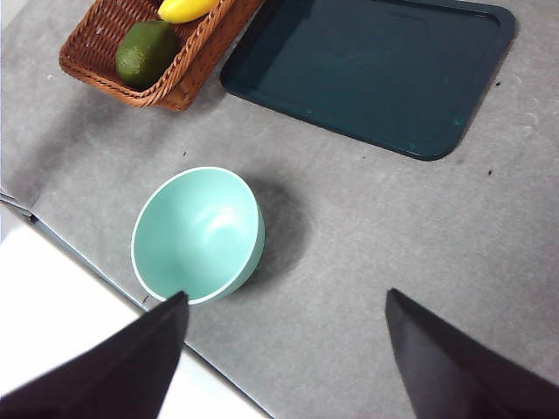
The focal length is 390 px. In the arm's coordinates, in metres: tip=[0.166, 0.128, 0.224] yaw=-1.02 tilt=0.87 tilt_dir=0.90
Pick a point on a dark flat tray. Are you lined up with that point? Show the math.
Dark flat tray: pixel (376, 71)
Where the gripper would land if lowered straight down: (387, 356)
Offset right in the image ≈ 0.016 m, after correcting for the viewing angle (in raw pixels, the point is left of the landing spot)
Offset up in the image ≈ 0.259 m
Image right, in the arm's axes = (cos(yaw), sin(yaw)) = (cos(-1.02), sin(-1.02)) = (0.523, -0.852)
Image up, in the arm's axes = (-sin(yaw), cos(yaw)) = (0.852, 0.523)
Move = offset right × image right + offset up × image up = 0.016 × (0.523, -0.852) + 0.259 × (0.852, 0.523) = (0.229, 0.122) m
Goal = tip + move = (0.166, 0.128) + (0.229, 0.122) = (0.395, 0.250) m
Distance to move = √(0.229² + 0.122²) = 0.259 m
Lined up (within 0.02 m)? 0.259 ≥ 0.02, so no
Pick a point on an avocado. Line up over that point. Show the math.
Avocado: pixel (146, 51)
Where the gripper would land if lowered straight down: (387, 356)
Offset right in the image ≈ -0.224 m
Offset up in the image ≈ 0.316 m
Image right, in the arm's axes = (cos(yaw), sin(yaw)) = (cos(-1.02), sin(-1.02)) = (0.523, -0.852)
Image up, in the arm's axes = (-sin(yaw), cos(yaw)) = (0.852, 0.523)
Move = offset right × image right + offset up × image up = -0.224 × (0.523, -0.852) + 0.316 × (0.852, 0.523) = (0.152, 0.356) m
Goal = tip + move = (0.166, 0.128) + (0.152, 0.356) = (0.318, 0.484) m
Distance to move = √(0.152² + 0.356²) = 0.387 m
Lined up before the move (within 0.02 m)? 0.387 ≥ 0.02, so no
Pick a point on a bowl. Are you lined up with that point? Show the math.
Bowl: pixel (199, 234)
Where the gripper would land if lowered straight down: (387, 356)
Offset right in the image ≈ -0.166 m
Offset up in the image ≈ 0.111 m
Image right, in the arm's axes = (cos(yaw), sin(yaw)) = (cos(-1.02), sin(-1.02)) = (0.523, -0.852)
Image up, in the arm's axes = (-sin(yaw), cos(yaw)) = (0.852, 0.523)
Move = offset right × image right + offset up × image up = -0.166 × (0.523, -0.852) + 0.111 × (0.852, 0.523) = (0.008, 0.199) m
Goal = tip + move = (0.166, 0.128) + (0.008, 0.199) = (0.174, 0.327) m
Distance to move = √(0.008² + 0.199²) = 0.199 m
Lined up (within 0.02 m)? 0.199 ≥ 0.02, so no
